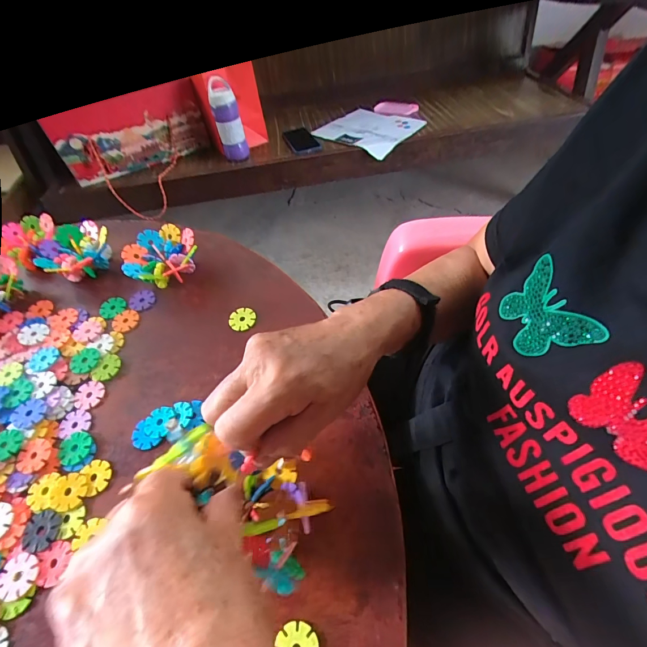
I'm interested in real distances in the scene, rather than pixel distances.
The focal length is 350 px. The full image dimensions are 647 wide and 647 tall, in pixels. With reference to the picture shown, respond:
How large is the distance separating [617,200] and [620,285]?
0.044 meters

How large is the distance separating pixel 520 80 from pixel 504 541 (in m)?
1.491

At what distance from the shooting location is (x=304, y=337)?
22.4 cm

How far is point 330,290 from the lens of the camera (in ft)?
3.611

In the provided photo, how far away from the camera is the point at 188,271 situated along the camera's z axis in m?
0.458

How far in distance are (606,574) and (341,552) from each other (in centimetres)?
18.0

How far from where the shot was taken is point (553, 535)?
0.639ft

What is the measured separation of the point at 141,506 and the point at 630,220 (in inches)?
10.22

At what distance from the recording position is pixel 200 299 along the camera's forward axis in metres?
0.448

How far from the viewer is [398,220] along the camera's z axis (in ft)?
3.987

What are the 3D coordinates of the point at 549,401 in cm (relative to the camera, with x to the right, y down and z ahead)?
(12.6, 4.4, 19.8)

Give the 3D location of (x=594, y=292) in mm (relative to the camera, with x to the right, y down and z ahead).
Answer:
(141, -16, 184)

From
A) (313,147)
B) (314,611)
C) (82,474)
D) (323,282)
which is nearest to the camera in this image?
(314,611)

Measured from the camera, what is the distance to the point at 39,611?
10.94 inches

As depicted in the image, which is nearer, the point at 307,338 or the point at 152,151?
the point at 307,338

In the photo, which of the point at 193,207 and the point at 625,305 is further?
the point at 193,207

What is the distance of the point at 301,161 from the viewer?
2.922 ft

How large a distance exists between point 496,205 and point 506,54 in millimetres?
481

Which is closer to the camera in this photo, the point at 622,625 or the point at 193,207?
the point at 622,625

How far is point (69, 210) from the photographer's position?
3.053 ft

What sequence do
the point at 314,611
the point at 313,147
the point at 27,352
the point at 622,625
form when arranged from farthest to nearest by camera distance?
the point at 313,147, the point at 27,352, the point at 314,611, the point at 622,625

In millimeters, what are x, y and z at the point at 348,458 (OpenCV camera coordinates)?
(23, 122, 320)

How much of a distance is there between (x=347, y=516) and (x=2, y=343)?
44.0cm
